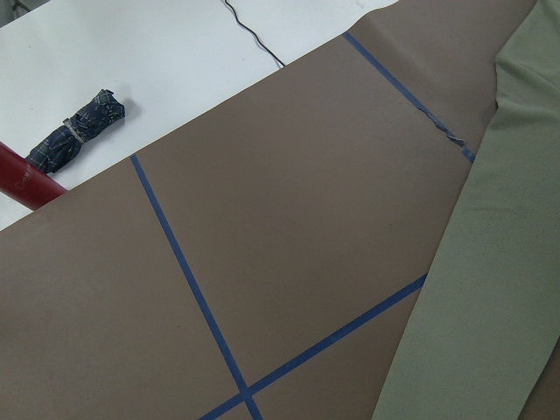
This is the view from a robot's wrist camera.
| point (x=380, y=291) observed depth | 0.49 m |
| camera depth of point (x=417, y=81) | 0.61 m |
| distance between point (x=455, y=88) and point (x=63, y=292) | 0.63 m |
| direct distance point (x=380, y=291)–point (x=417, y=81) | 0.32 m |
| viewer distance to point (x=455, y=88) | 0.59 m |
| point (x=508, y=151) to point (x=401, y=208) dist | 0.16 m |
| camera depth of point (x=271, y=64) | 0.81 m |
